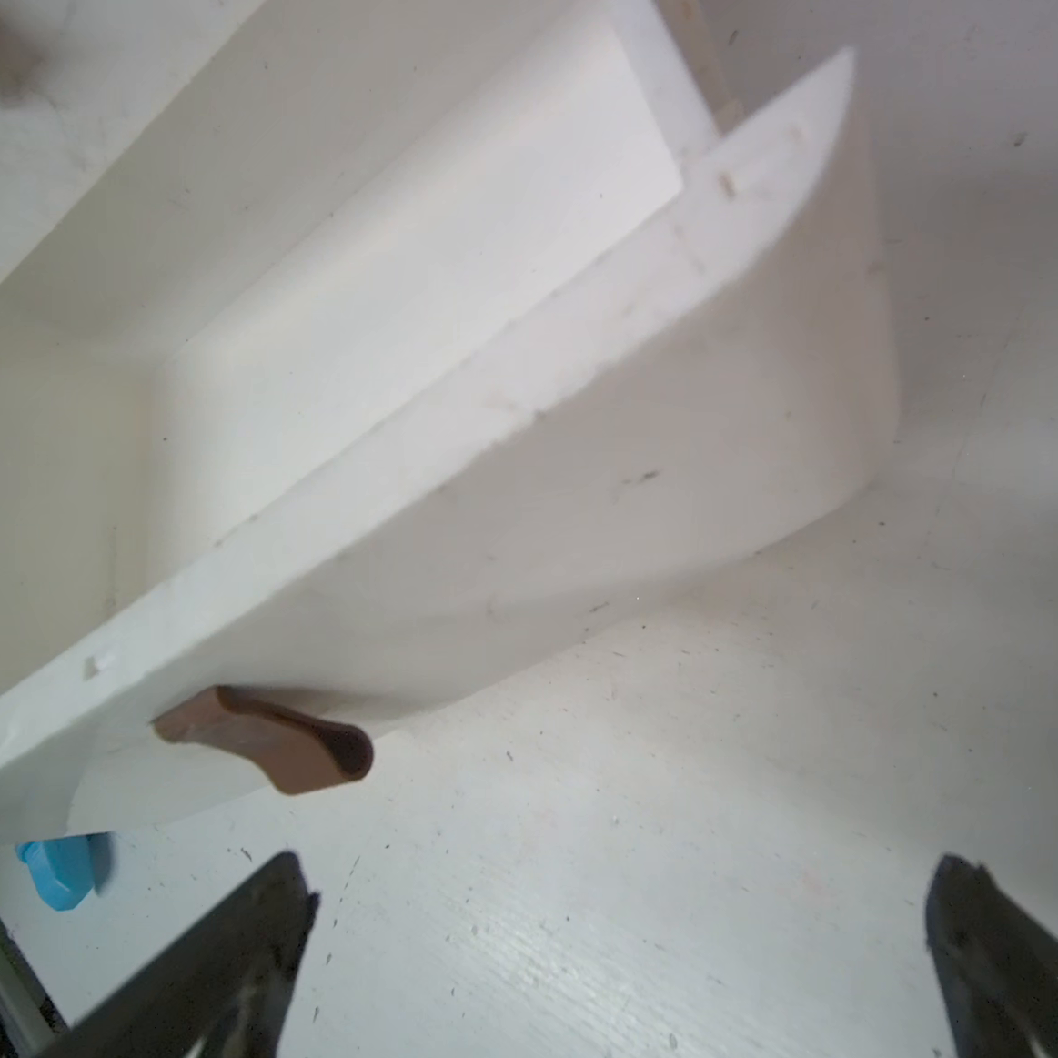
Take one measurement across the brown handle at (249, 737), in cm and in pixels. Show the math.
Actual size ≈ 3.8 cm
Edge pixels: (167, 712), (365, 774)
Size in pixels = √((365 − 167)² + (774 − 712)²) = 207 px
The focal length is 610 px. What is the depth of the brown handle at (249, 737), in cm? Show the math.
Depth = focal length × actual size / size in pixels = 610 × 3.8 / 207 = 11.2 cm
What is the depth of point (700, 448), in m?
0.09
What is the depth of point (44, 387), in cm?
21.4
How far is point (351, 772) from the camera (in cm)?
12.9
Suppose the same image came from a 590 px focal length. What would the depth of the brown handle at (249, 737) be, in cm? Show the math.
Depth = focal length × actual size / size in pixels = 590 × 3.8 / 207 = 10.8 cm
